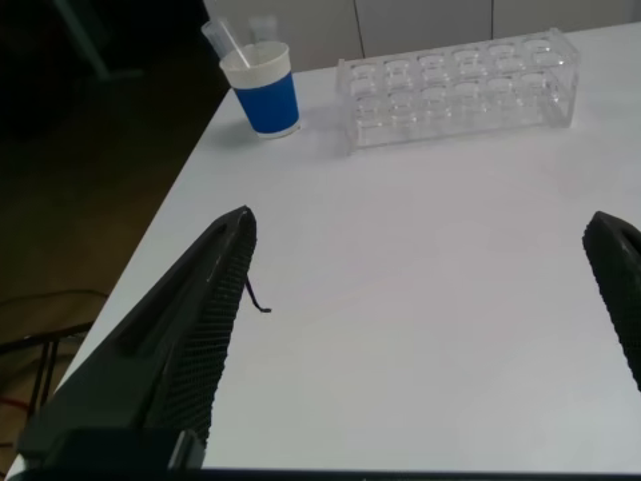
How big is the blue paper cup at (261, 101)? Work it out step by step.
Physical size ≈ 10.3 cm
Edge pixels: (252, 45), (267, 137)
Size in the image = √((267 − 252)² + (137 − 45)²) = 93 px
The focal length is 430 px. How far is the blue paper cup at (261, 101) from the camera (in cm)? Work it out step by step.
Distance from the camera = focal length × physical size / size in the image = 430 × 10.3 / 93 = 47.6 cm
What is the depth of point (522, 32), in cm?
123.1
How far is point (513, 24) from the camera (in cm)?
124.0
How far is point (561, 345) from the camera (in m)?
0.278
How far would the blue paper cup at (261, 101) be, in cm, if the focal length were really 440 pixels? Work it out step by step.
Distance from the camera = focal length × physical size / size in the image = 440 × 10.3 / 93 = 48.7 cm
